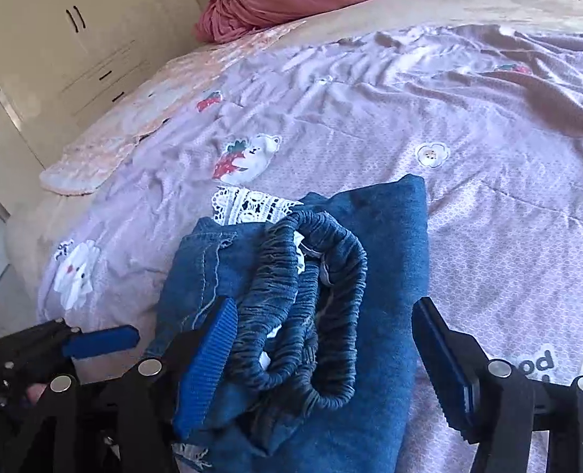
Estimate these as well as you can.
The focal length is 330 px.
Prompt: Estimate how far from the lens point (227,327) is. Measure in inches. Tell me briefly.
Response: Along the camera's viewing axis, point (227,327) is 4.3 in out.

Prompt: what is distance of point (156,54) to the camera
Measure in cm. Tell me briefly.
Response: Point (156,54) lies at roughly 225.8 cm from the camera.

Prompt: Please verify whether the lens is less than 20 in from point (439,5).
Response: no

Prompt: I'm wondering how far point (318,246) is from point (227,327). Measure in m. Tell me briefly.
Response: Point (227,327) and point (318,246) are 0.079 m apart.

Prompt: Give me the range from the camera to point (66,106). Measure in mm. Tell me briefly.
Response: Relative to the camera, point (66,106) sits at a depth of 1787 mm.

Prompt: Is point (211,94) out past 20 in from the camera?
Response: yes

